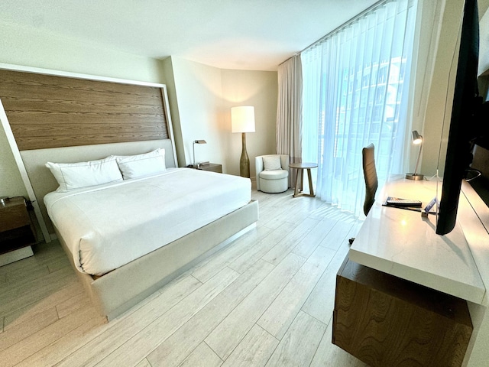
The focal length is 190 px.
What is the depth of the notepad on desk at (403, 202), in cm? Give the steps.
Edge pixels: (385, 201), (422, 205)
Physical span ≈ 23.1 cm
Span in the image = sqrt((422 - 385)^2 + (205 - 201)^2) = 37 px
Depth = focal length * physical span / span in the image = 190 * 23.1 / 37 = 118.6 cm
